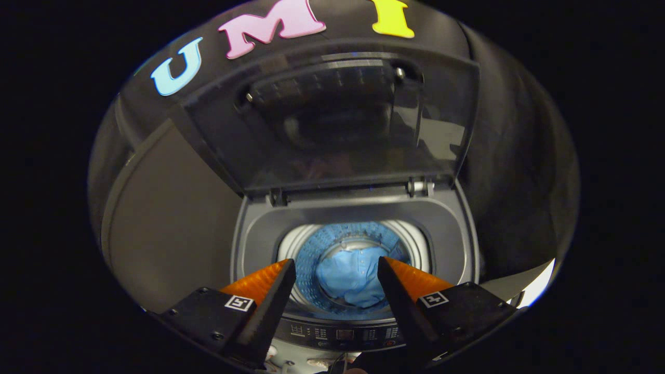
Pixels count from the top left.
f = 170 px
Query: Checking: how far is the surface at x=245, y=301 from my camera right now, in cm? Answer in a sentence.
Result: The surface at x=245, y=301 lies at roughly 6.2 cm from the camera.
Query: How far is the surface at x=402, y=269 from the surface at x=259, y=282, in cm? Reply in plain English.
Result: Straight-line distance, the surface at x=402, y=269 to the surface at x=259, y=282: 11.0 cm.
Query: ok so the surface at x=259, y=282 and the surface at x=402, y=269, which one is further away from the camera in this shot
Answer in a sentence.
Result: Depth comparison of the surface at x=259, y=282 and the surface at x=402, y=269: the farther is the surface at x=402, y=269.
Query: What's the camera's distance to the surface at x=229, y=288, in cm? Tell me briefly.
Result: The scene depth at the surface at x=229, y=288 is 7.5 cm.
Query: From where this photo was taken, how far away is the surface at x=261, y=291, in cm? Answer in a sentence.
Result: From the viewpoint of this photo, the surface at x=261, y=291 is 8.1 cm away.
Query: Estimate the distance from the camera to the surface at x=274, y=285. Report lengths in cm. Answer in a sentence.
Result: The z-distance from the camera to the surface at x=274, y=285 is 9.2 cm.
